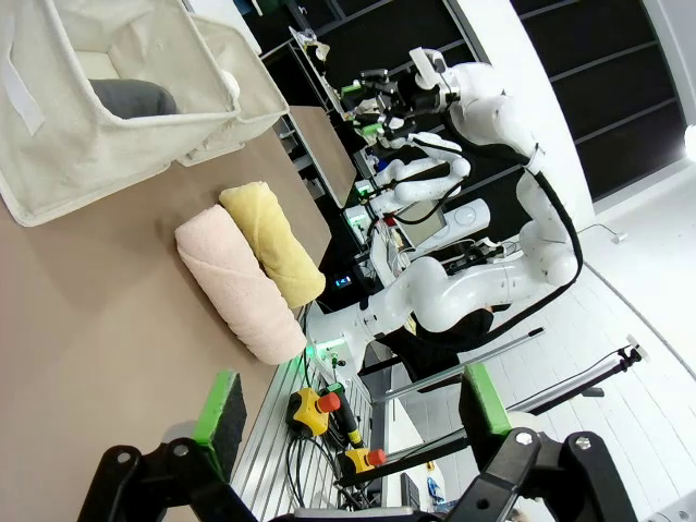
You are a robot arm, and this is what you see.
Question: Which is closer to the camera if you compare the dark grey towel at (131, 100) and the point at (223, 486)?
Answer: the point at (223, 486)

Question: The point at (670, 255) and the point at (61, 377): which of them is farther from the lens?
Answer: the point at (670, 255)

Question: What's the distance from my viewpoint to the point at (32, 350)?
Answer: 22.1 cm

